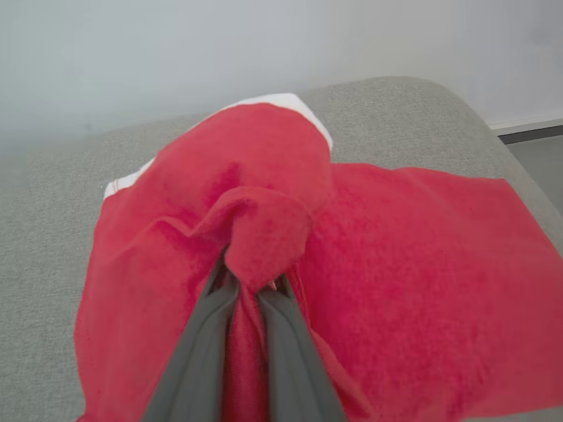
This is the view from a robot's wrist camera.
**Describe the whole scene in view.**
A gripper with two dark grey fingers is pinching a piece of bright red fabric, which is bunched up and spread out over a grey surface. A bit of white material shows behind the top of the fabric. A pale, smooth background is visible along the top of the view.

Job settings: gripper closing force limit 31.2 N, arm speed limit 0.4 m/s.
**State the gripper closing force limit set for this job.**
The gripper closing force limit is 31.2 N.

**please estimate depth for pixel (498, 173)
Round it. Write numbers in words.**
Ten inches.

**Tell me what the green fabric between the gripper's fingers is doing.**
The fabric is red, not green; it's being pinched.

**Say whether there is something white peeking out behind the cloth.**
Yes, a white edge shows behind the top of the cloth.

